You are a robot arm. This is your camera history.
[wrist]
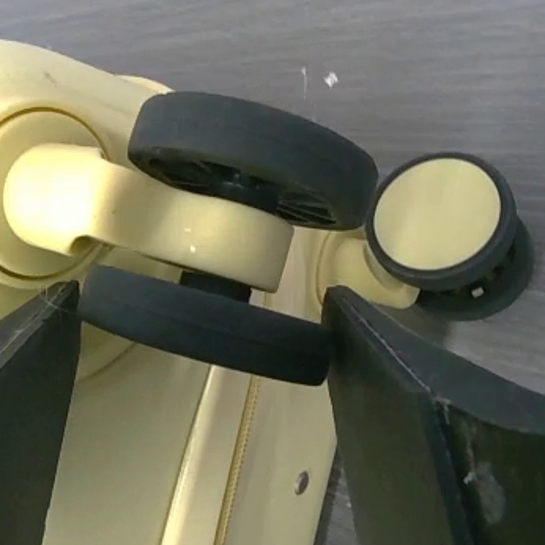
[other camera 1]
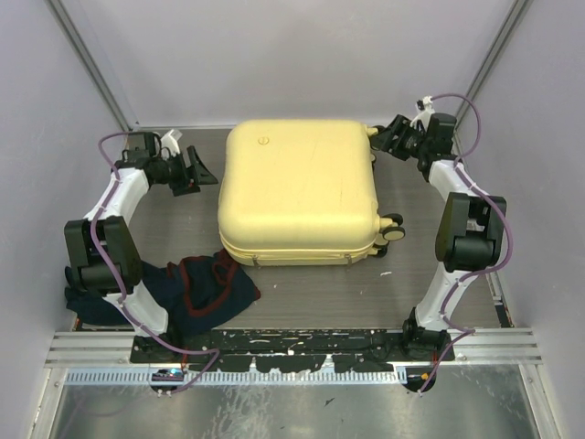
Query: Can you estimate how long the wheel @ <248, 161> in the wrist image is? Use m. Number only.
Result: 0.046
